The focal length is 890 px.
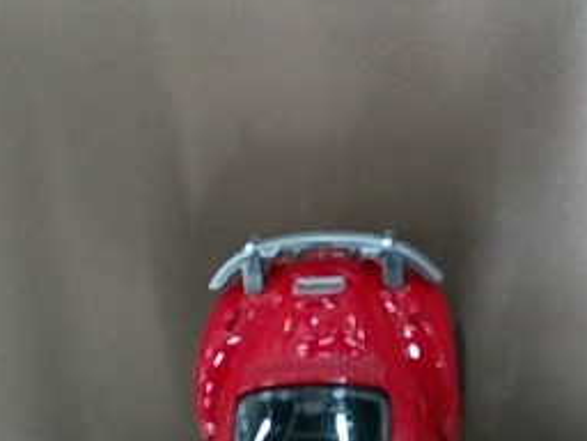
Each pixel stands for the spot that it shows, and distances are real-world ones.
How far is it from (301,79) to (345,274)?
0.117 ft

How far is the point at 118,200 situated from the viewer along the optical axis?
6.63 inches

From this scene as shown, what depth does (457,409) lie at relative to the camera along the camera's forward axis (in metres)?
0.149

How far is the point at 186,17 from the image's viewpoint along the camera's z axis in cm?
15.8

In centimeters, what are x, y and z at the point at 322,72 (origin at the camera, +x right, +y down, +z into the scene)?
(0.5, -2.6, 15.6)

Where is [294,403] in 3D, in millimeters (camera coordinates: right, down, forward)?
(0, 28, 137)

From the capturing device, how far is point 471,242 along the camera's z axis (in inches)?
6.23

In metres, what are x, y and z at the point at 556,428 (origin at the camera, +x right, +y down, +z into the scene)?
(0.049, 0.039, 0.163)

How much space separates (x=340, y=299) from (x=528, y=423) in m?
0.048

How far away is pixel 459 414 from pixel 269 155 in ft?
0.187

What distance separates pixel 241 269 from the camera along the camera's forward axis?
15.3 cm

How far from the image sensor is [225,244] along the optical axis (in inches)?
6.56

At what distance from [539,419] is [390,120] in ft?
0.205

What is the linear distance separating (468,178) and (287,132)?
3.3 cm

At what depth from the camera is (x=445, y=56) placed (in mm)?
152

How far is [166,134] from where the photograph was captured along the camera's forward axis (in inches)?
6.45

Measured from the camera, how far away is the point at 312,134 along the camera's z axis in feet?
0.522

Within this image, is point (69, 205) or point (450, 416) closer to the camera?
point (450, 416)

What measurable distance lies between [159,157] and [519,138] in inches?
2.56
